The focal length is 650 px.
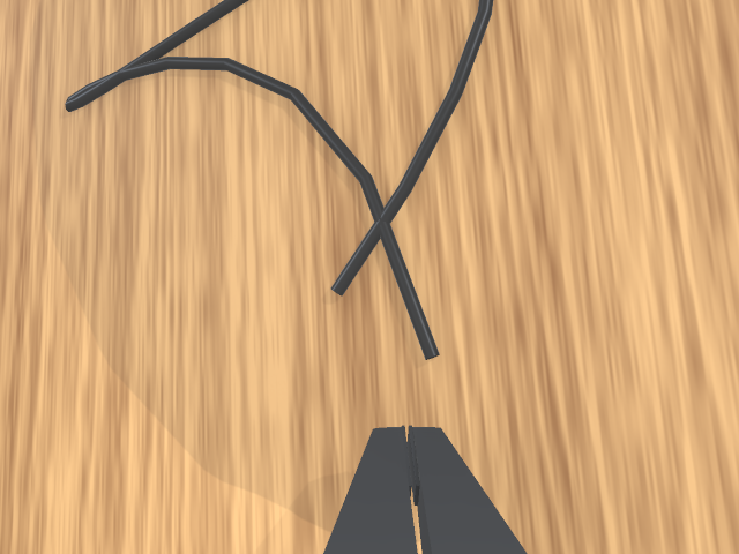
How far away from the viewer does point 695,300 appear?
5.62 inches

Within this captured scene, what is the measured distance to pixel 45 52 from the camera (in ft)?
0.696

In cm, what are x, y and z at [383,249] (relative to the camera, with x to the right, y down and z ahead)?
(0.4, -0.7, 16.6)

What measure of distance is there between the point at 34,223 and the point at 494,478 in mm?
158

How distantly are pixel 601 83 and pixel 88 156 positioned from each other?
0.150 metres

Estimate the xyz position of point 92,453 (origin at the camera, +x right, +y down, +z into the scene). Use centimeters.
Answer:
(-7.8, 5.0, 18.4)

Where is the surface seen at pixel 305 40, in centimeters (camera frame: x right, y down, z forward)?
(-1.8, -6.7, 18.3)

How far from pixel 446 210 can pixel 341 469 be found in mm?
70

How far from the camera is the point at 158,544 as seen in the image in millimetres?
173

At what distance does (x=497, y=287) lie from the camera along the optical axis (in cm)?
15.6

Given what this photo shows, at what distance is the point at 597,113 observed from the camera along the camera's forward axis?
0.155 meters

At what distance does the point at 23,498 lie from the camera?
0.188 metres

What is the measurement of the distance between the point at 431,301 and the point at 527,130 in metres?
0.048

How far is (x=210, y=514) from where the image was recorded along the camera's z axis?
170 millimetres

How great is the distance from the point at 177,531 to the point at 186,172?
99 millimetres

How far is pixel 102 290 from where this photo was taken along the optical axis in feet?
0.627

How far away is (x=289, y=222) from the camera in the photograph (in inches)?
6.92
